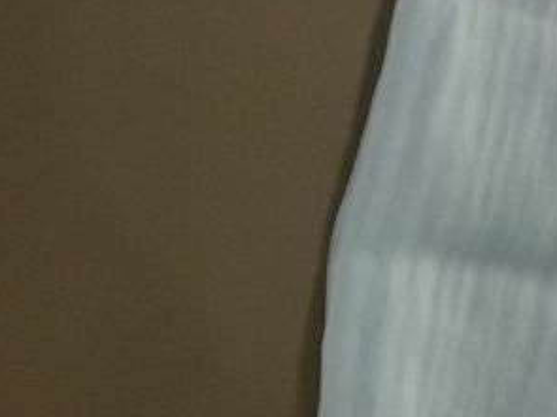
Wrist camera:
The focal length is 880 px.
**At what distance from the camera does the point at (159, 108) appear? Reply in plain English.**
From the viewpoint of this photo, the point at (159, 108) is 14.4 centimetres away.

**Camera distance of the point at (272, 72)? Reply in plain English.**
The distance between the lens and the point at (272, 72) is 14.5 centimetres.

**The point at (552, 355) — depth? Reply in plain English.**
From where the picture was taken, the point at (552, 355) is about 14.4 centimetres away.

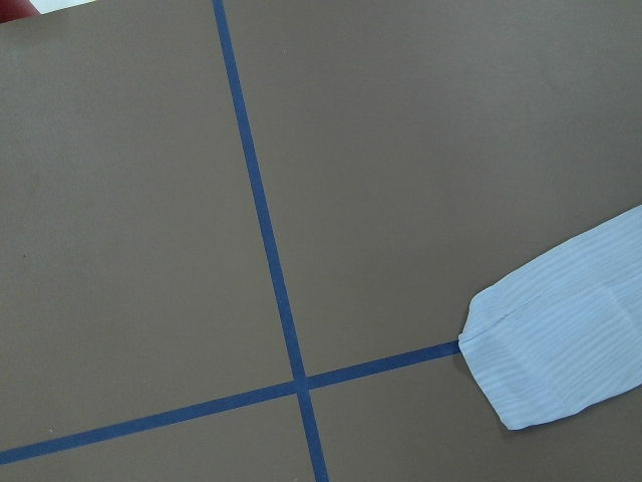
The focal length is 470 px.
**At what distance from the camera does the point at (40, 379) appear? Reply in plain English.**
From the viewpoint of this photo, the point at (40, 379) is 37.9 centimetres away.

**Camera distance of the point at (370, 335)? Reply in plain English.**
The distance between the lens and the point at (370, 335) is 37.7 centimetres.

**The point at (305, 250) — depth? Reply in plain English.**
From where the picture was taken, the point at (305, 250) is about 39.4 centimetres away.

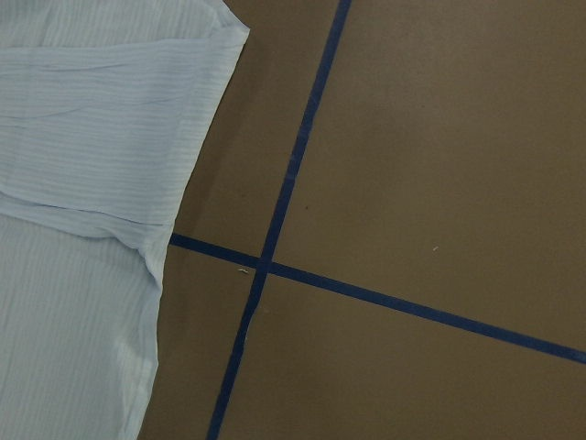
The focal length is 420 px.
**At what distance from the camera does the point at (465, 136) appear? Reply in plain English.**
From the viewpoint of this photo, the point at (465, 136) is 35.8 centimetres away.

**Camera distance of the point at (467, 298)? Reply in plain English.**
The distance between the lens and the point at (467, 298) is 35.8 centimetres.

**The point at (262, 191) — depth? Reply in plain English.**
From where the picture was taken, the point at (262, 191) is about 35.8 centimetres away.

